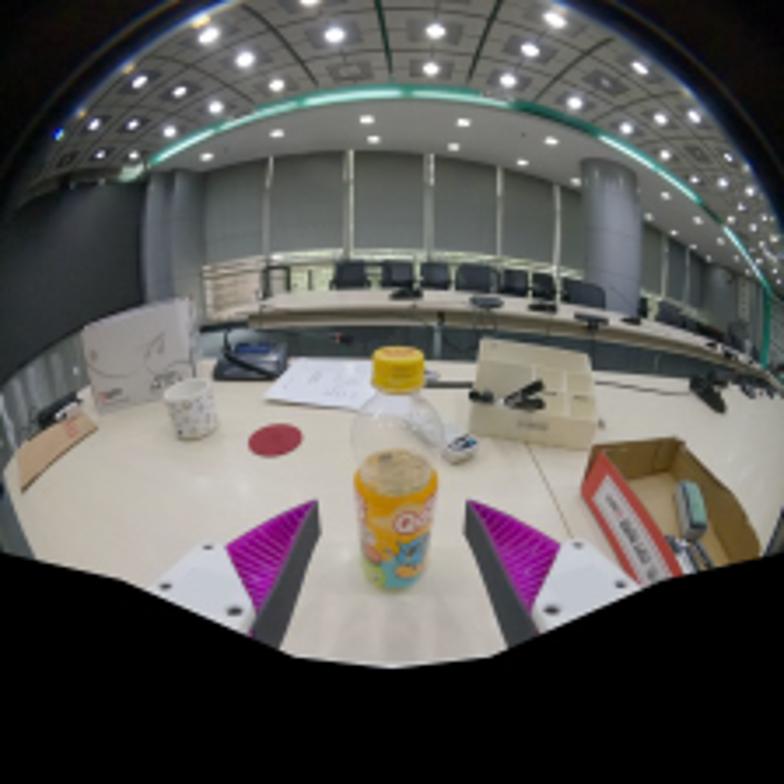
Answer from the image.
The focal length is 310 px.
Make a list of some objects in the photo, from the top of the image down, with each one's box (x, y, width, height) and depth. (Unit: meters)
- black office chair: [329, 259, 42, 31], 4.585 m
- black office chair: [382, 259, 31, 28], 4.663 m
- black office chair: [420, 262, 32, 28], 4.770 m
- black office chair: [455, 262, 39, 32], 4.559 m
- black office chair: [259, 266, 31, 35], 4.625 m
- black office chair: [500, 270, 28, 28], 4.812 m
- black office chair: [532, 273, 24, 28], 5.066 m
- black office chair: [564, 276, 42, 32], 2.757 m
- white box: [469, 340, 129, 108], 0.419 m
- orange juice bottle: [354, 346, 90, 242], 0.175 m
- white paper sheet: [266, 357, 108, 53], 0.642 m
- white patterned cup: [164, 378, 53, 63], 0.417 m
- black clip: [504, 382, 42, 28], 0.424 m
- red round coaster: [248, 424, 53, 34], 0.460 m

